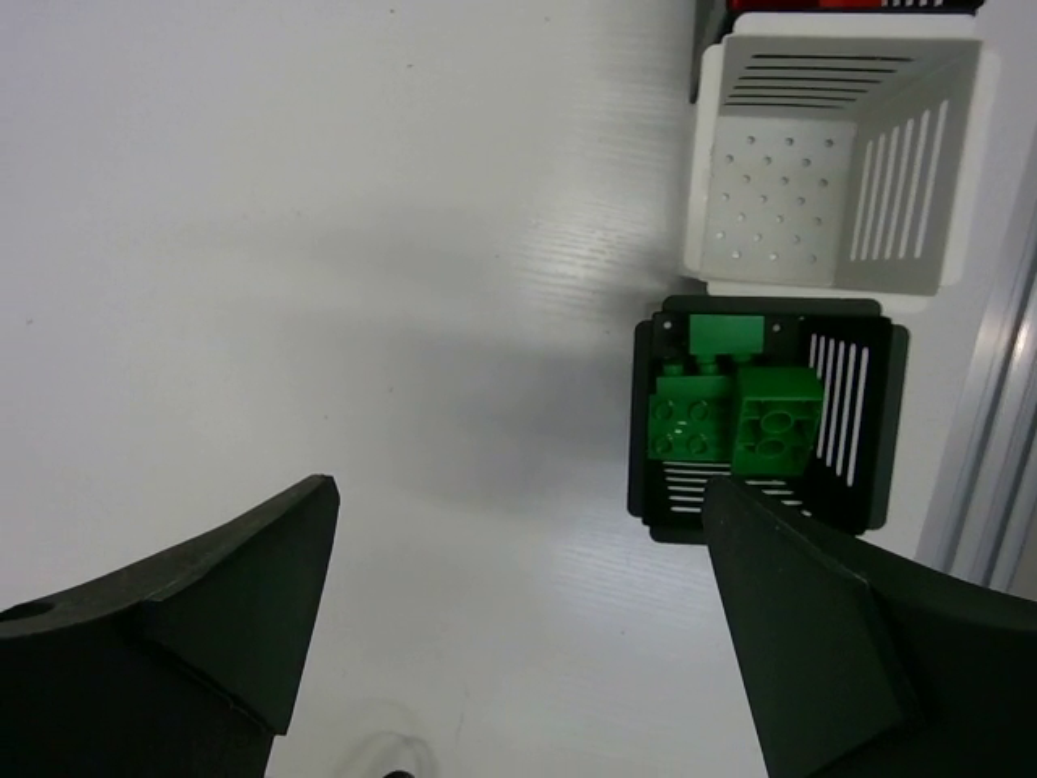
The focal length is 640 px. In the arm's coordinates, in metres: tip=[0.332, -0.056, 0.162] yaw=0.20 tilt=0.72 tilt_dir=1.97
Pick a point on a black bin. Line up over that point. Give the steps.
Black bin: pixel (840, 490)
Spot straight below the gripper: (580, 387)
Error right in the picture: about 0.103 m
Error up in the picture: about -0.025 m
Picture right, in the arm's axes = (cos(yaw), sin(yaw)) = (cos(0.20), sin(0.20)) = (0.980, 0.199)
Picture up, in the arm's axes = (-sin(yaw), cos(yaw)) = (-0.199, 0.980)
Move = error right * picture right + error up * picture up = 0.103 * (0.980, 0.199) + (-0.025) * (-0.199, 0.980) = (0.106, -0.004) m
Target = tip + move = (0.332, -0.056) + (0.106, -0.004) = (0.438, -0.060) m
Length of the move = sqrt(0.106^2 + (-0.004)^2) = 0.106 m
Lined up to begin with (within 0.02 m)? 0.106 >= 0.02, so no
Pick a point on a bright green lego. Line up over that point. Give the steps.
Bright green lego: pixel (780, 401)
Spot straight below the gripper: (580, 387)
Error right in the picture: about 0.086 m
Error up in the picture: about 0.004 m
Picture right, in the arm's axes = (cos(yaw), sin(yaw)) = (cos(0.20), sin(0.20)) = (0.980, 0.199)
Picture up, in the arm's axes = (-sin(yaw), cos(yaw)) = (-0.199, 0.980)
Move = error right * picture right + error up * picture up = 0.086 * (0.980, 0.199) + 0.004 * (-0.199, 0.980) = (0.083, 0.021) m
Target = tip + move = (0.332, -0.056) + (0.083, 0.021) = (0.415, -0.035) m
Length of the move = sqrt(0.083^2 + 0.021^2) = 0.086 m
Lined up to begin with (within 0.02 m)? 0.086 >= 0.02, so no
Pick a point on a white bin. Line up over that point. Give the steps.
White bin: pixel (840, 122)
Spot straight below the gripper: (580, 387)
Error right in the picture: about 0.116 m
Error up in the picture: about 0.124 m
Picture right, in the arm's axes = (cos(yaw), sin(yaw)) = (cos(0.20), sin(0.20)) = (0.980, 0.199)
Picture up, in the arm's axes = (-sin(yaw), cos(yaw)) = (-0.199, 0.980)
Move = error right * picture right + error up * picture up = 0.116 * (0.980, 0.199) + 0.124 * (-0.199, 0.980) = (0.089, 0.145) m
Target = tip + move = (0.332, -0.056) + (0.089, 0.145) = (0.421, 0.089) m
Length of the move = sqrt(0.089^2 + 0.145^2) = 0.170 m
Lined up to begin with (within 0.02 m)? 0.170 >= 0.02, so no
